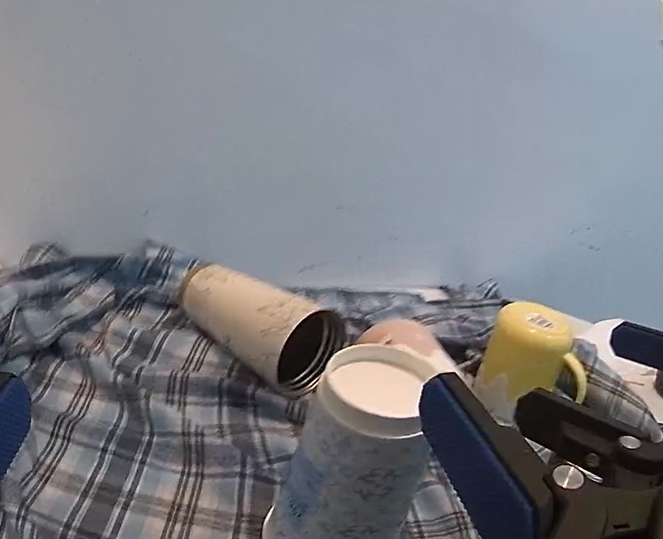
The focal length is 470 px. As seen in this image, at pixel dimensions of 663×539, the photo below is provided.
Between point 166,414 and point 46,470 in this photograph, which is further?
point 166,414

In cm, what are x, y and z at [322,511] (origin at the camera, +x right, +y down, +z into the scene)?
(0.1, 12.2, 21.7)

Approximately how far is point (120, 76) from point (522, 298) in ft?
2.340

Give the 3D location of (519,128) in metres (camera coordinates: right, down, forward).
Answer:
(0.296, -0.205, 0.655)

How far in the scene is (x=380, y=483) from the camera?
20.6cm

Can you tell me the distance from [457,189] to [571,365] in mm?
336

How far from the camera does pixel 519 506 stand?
0.074 m

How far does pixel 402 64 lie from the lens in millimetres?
564

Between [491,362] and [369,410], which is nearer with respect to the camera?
[369,410]

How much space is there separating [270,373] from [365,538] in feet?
0.602

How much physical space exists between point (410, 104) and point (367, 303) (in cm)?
26.5

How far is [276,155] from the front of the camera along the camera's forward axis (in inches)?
22.09

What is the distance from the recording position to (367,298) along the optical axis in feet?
2.052

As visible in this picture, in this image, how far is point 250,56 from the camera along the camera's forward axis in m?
0.505

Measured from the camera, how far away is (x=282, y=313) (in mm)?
389

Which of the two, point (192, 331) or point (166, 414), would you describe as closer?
point (166, 414)

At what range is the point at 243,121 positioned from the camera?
53.2 centimetres

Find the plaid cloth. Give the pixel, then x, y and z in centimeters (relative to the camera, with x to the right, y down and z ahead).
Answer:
[105,450], at (-15.7, 13.6, 29.5)
